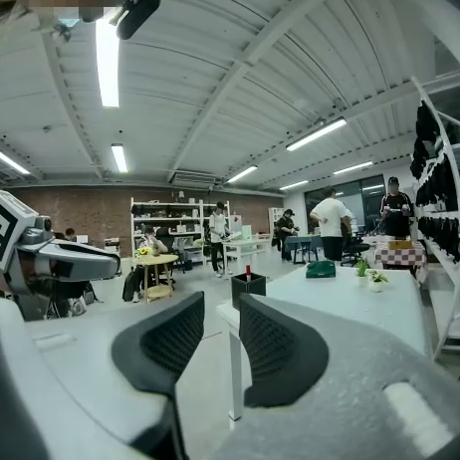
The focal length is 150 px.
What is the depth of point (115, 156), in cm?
229.1
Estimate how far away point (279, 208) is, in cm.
582.8
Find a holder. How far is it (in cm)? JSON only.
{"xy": [248, 289], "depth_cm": 44.4}
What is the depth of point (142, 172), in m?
3.96
